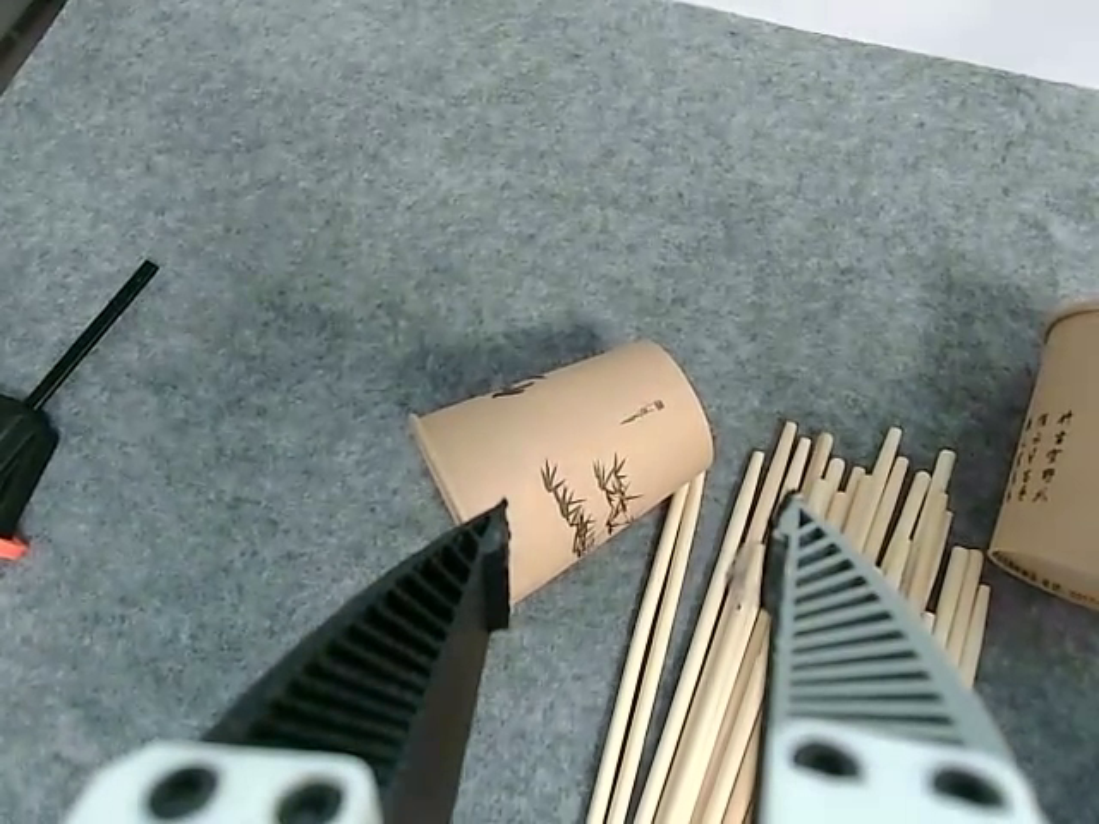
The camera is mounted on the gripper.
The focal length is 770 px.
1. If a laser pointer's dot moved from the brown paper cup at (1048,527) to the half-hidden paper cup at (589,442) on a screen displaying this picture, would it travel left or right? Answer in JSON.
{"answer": "left"}
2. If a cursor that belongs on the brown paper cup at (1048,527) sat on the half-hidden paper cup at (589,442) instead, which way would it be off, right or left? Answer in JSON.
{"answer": "left"}
